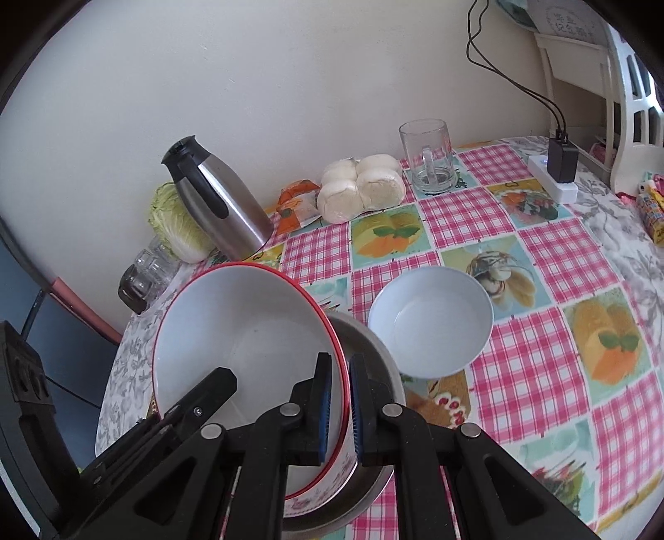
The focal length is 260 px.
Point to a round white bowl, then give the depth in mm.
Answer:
[430,322], 239 mm

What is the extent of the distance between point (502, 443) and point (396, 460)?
0.607 ft

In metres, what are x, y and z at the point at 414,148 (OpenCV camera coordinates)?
(0.120, -0.224, 0.337)

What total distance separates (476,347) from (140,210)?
2.966 feet

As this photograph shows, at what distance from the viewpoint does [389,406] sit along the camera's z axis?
7.9 cm

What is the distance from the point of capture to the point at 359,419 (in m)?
0.08

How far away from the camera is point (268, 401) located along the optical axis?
0.15 m

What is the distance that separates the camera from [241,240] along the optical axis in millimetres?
473

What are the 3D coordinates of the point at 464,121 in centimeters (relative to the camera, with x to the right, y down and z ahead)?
(29.2, -39.2, 43.3)

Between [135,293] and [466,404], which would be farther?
[135,293]

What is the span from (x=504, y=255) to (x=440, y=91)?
406mm

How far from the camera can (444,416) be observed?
0.20 metres

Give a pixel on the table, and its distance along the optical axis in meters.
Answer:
(540, 266), 0.237 meters

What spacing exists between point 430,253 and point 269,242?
316 mm

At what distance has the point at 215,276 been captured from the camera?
132mm

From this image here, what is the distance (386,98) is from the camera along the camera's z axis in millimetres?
417

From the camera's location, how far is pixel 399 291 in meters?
0.25

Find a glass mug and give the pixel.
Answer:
[430, 156]

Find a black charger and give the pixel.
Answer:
(561,160)

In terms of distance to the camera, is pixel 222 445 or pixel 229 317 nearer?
pixel 222 445

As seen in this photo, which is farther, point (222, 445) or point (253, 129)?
point (253, 129)
